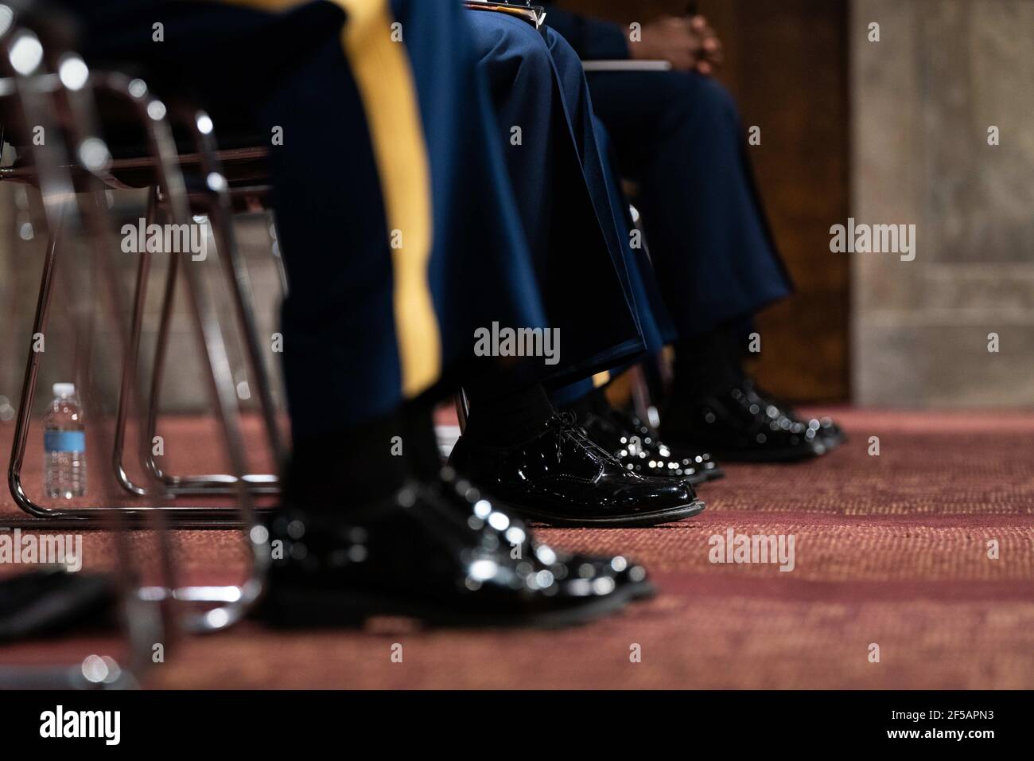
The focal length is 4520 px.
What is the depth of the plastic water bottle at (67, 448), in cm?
708.6
